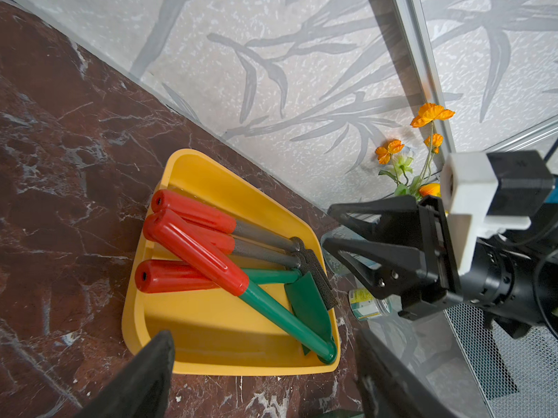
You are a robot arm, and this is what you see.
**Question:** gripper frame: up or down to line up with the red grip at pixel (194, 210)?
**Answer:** Down.

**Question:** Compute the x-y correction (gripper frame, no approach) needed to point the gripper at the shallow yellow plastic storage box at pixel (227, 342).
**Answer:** 5.0 cm left, then 21.1 cm down.

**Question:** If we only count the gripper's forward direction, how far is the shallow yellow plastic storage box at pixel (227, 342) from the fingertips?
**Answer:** ~14.7 cm.

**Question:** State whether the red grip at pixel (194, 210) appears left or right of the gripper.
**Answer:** Left.

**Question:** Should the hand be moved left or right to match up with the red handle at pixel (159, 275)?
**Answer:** Left.

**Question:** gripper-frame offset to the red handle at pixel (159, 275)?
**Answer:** 8.6 cm left, then 4.5 cm down, then 8.7 cm forward.

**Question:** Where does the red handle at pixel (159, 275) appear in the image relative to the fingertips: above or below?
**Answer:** Above.

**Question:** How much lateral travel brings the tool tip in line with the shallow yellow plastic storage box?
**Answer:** 5.0 cm left.

